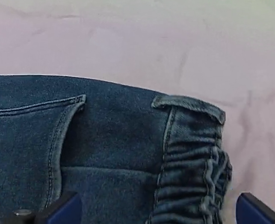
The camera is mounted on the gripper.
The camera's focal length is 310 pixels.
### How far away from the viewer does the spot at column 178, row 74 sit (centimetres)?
36.6 cm.

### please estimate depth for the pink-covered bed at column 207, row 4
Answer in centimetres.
44.5 cm.

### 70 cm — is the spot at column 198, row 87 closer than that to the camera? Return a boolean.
True

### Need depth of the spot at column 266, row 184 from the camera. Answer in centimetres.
27.4 cm.

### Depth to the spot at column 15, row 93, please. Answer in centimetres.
31.0 cm.

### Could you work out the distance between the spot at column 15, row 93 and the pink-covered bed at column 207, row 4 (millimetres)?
301 mm.

